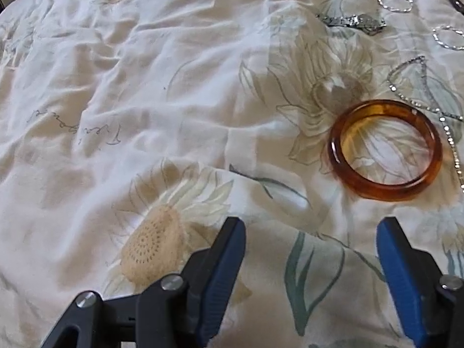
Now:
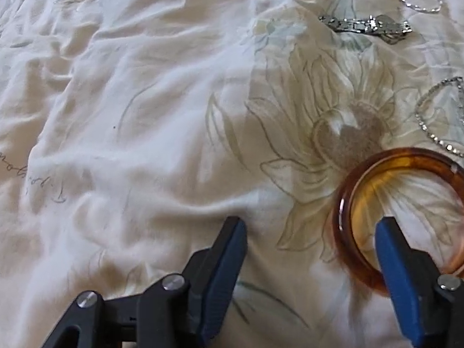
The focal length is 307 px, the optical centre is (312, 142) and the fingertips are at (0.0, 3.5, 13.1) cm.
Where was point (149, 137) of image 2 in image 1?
[194, 92]
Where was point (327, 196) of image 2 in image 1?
[323, 132]
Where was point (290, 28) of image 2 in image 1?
[295, 21]
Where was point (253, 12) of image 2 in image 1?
[266, 12]
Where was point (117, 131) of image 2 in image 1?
[167, 90]
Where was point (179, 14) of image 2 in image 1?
[209, 12]
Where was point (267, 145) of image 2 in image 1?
[281, 94]
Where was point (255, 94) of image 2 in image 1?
[273, 61]
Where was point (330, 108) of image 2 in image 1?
[324, 75]
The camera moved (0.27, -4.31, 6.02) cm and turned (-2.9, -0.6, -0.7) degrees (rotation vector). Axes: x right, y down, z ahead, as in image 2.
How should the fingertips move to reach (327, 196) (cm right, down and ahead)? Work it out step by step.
In image 1: (323, 132)
Lens distortion: small
Corrected for the turn = (323, 132) rotated by (2.9, 0.6, 0.7) degrees = (326, 117)
Parallax in y = 117 - 196 = -79 px
Pixels from centre = 117 - 142 = -25 px
Depth = (focal length × move down - pixels from centre × move ahead) / parallax = (307 × (-4.31) - (-25) × 6.02) / (-79) = (-1323.17 - (-150.5)) / (-79) = -1172.67 / (-79) = 14.8 cm
Right of the camera = (x - centre x) × depth / focal length = (327 - 312) × 14.8 / 307 = 0.7 cm
Down from the camera = (y - centre y) × depth / focal length = (196 - 142) × 14.8 / 307 = 2.6 cm
Offset = (right, down, depth) - fingertips = (0.7, 2.6, 14.8) - (0.0, 3.5, 13.1) = (0.7, -0.9, 1.7) cm
Between the fingers? no
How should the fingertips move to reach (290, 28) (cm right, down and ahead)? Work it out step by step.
In image 1: (295, 21)
Lens distortion: too large to triangulate
Depth ≈ 16.9 cm
Right of the camera ≈ -1.3 cm
Down from the camera ≈ -6.6 cm
Offset = (right, down, depth) - fingertips = (-1.3, -6.6, 16.9) - (0.0, 3.5, 13.1) = (-1.3, -10.1, 3.8) cm
Between the fingers? no
